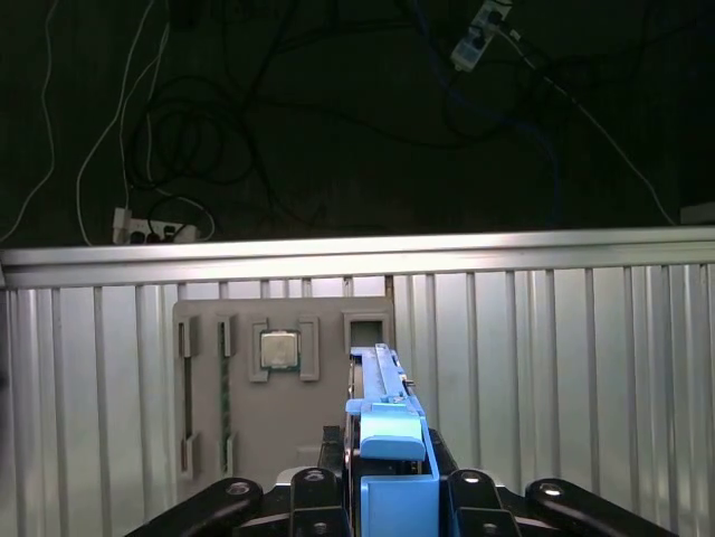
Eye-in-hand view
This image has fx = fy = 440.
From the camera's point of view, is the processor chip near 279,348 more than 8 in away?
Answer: Yes
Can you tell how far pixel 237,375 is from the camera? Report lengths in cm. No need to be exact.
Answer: Around 41 cm.
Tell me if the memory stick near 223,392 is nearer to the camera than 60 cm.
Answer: Yes
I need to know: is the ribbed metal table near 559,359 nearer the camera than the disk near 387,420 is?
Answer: No
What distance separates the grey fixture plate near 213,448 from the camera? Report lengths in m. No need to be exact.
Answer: Around 0.41 m.
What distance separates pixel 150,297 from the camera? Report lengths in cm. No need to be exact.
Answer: I'd estimate 42 cm.
